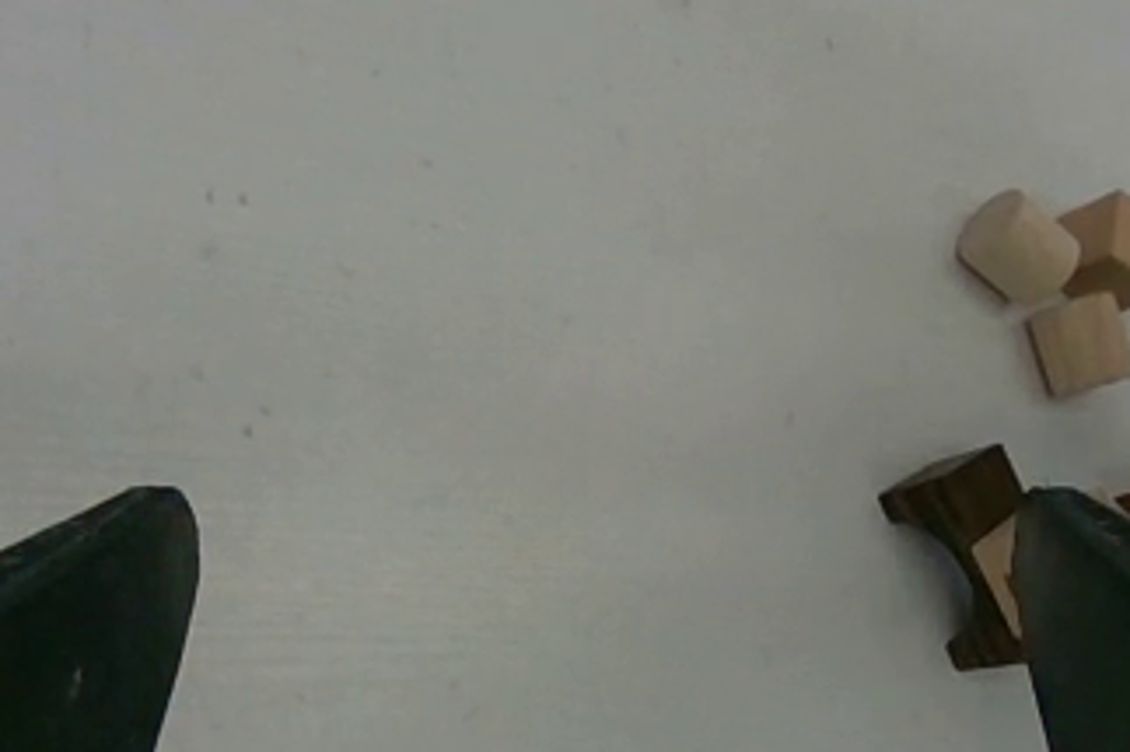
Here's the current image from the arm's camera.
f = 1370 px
- If the fingers spread to 2 inches, is the pale tan cylinder narrow enough for them? Answer yes or no.
- yes
- In which horizontal direction must the pale tan cylinder be translated to be centred in the frame?
- left
